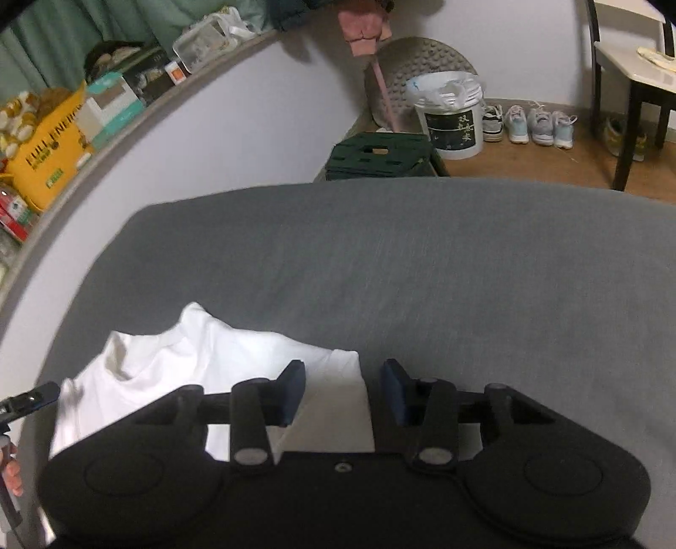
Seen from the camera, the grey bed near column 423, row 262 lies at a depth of 19.7 cm.
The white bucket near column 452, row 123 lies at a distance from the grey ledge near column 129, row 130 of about 95.0 cm.
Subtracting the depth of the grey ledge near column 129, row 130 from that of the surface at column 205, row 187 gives 22.6 cm.
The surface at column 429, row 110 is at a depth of 88.7 cm.
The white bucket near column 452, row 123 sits 90.7 cm from the camera.
